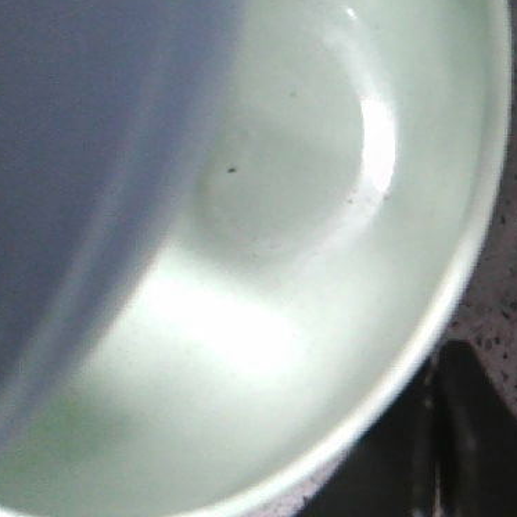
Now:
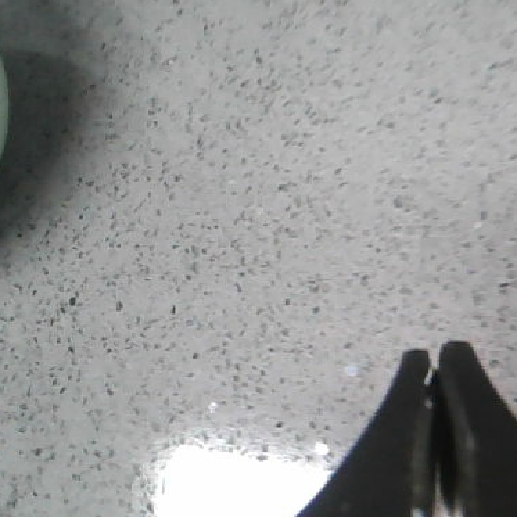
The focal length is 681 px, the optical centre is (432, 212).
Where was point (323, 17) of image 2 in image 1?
out of view
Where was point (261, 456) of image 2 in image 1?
out of view
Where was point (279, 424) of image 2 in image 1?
out of view
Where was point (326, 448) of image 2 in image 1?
out of view
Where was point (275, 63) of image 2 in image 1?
out of view
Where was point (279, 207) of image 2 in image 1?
out of view
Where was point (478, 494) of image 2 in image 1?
on the gripper
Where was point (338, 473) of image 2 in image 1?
on the gripper
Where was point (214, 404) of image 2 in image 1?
out of view
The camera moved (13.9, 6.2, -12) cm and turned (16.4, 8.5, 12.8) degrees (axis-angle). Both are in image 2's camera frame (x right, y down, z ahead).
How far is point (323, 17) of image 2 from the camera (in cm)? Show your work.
Match in image 1: out of view, so can't triangulate
Depth: about 25.7 cm
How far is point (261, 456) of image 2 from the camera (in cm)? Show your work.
Match in image 1: out of view, so can't triangulate
Depth: about 21.7 cm
